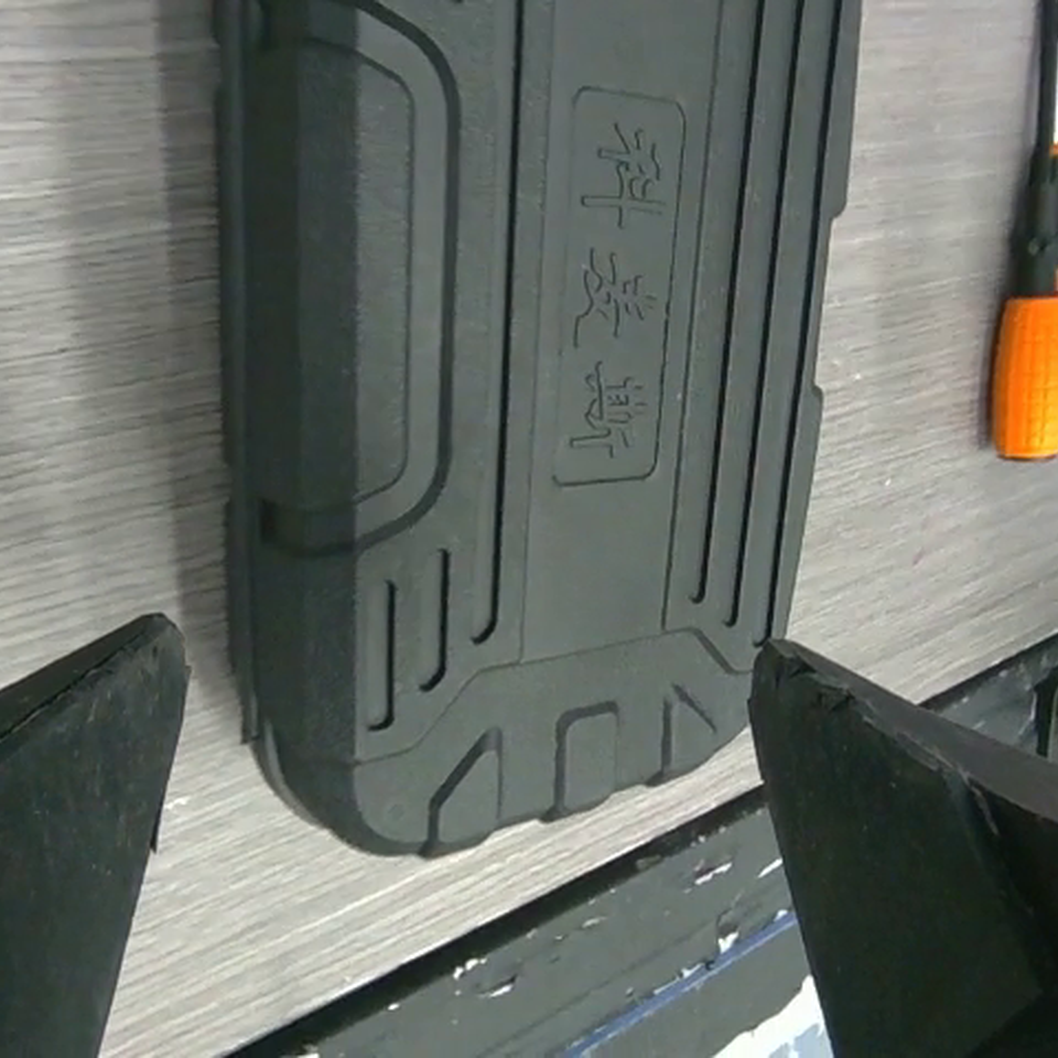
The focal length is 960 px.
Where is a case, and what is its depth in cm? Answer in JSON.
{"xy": [534, 177], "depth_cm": 18.3}
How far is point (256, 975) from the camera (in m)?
0.271
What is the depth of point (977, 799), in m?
0.081
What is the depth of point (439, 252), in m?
0.177
